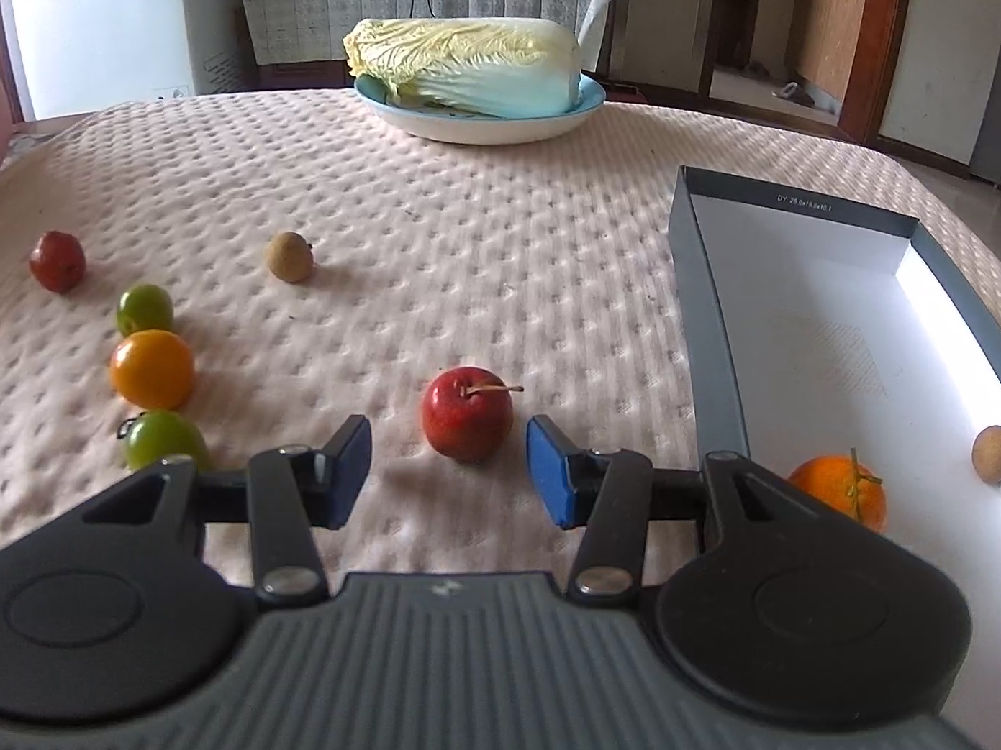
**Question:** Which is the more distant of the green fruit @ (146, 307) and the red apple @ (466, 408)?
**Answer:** The more distant is the green fruit.

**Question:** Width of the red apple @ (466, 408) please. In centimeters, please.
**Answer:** Maybe 2.9 centimeters.

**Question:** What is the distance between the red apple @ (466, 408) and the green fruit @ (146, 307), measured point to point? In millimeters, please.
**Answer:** Straight line: 143 millimeters.

